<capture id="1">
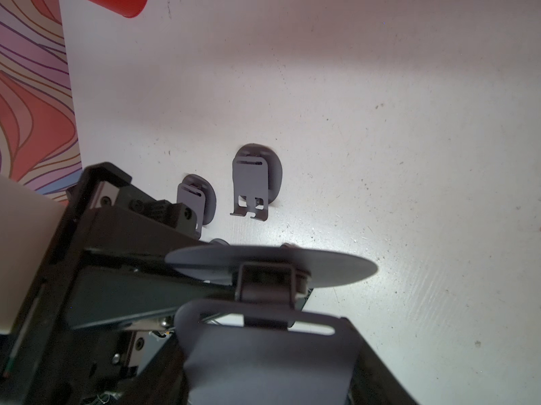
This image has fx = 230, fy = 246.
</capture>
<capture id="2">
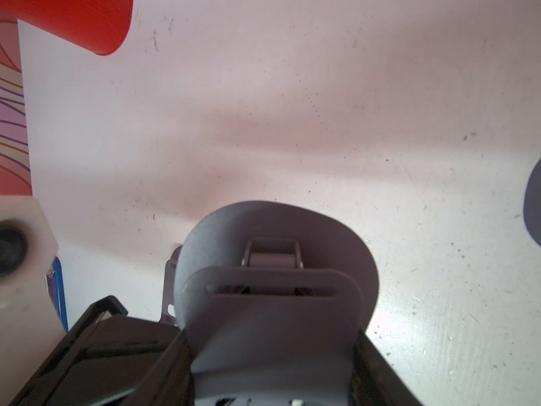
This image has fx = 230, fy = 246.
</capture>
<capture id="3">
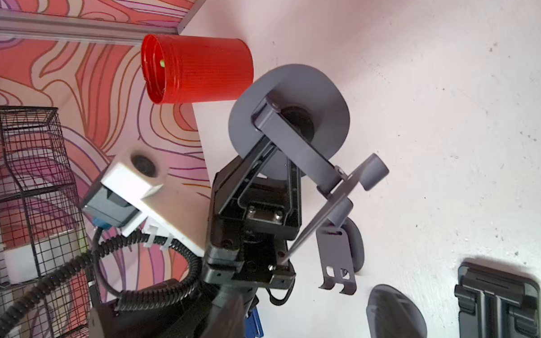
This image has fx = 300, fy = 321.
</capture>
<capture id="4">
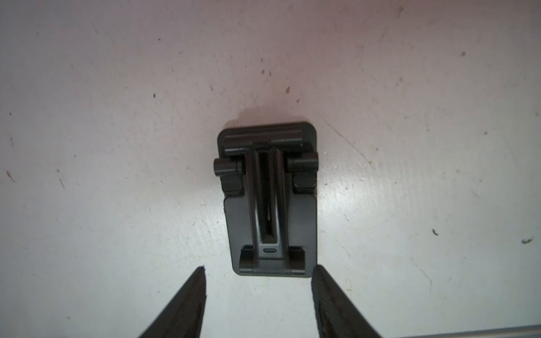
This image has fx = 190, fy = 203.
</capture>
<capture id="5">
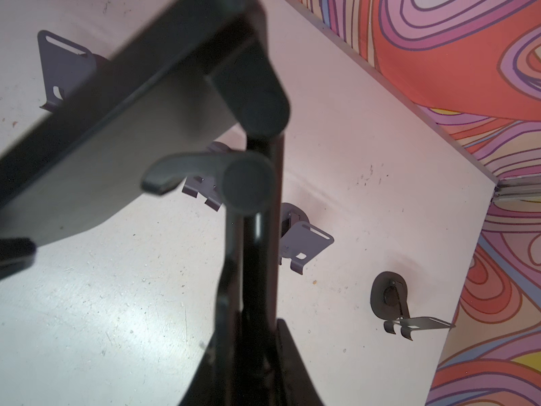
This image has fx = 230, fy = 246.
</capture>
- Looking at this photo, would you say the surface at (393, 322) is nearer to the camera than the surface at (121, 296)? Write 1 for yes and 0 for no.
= 0
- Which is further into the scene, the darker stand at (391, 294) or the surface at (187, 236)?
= darker stand at (391, 294)
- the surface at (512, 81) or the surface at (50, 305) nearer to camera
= surface at (50, 305)
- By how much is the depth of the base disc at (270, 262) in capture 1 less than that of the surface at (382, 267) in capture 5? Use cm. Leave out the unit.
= 36.1
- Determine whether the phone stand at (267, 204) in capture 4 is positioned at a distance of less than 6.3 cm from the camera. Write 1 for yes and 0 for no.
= 0
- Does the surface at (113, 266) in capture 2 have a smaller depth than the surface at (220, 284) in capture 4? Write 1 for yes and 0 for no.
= 0
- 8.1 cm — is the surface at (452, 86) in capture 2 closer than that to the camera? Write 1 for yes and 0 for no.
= 0
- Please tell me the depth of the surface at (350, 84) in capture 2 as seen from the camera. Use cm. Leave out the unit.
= 20.0
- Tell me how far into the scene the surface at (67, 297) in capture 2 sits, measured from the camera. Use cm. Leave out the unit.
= 41.8
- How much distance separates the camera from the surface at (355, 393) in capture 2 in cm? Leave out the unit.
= 7.9
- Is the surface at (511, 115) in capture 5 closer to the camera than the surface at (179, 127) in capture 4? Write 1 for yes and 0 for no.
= 0
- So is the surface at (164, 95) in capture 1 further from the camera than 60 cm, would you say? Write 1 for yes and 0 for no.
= 0
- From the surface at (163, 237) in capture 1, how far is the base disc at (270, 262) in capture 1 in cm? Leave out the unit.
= 5.4
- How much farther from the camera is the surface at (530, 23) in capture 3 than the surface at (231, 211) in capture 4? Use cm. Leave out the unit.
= 8.0
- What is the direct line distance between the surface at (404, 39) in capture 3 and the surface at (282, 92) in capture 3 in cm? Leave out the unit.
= 20.6
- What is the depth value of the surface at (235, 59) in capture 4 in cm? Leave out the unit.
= 13.2
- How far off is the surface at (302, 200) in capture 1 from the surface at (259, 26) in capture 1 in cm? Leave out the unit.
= 21.7
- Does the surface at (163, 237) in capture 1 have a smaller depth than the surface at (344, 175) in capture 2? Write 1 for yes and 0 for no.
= 1
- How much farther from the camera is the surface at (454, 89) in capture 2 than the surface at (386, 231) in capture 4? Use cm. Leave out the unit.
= 2.3
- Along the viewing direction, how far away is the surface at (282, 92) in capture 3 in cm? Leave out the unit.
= 20.1
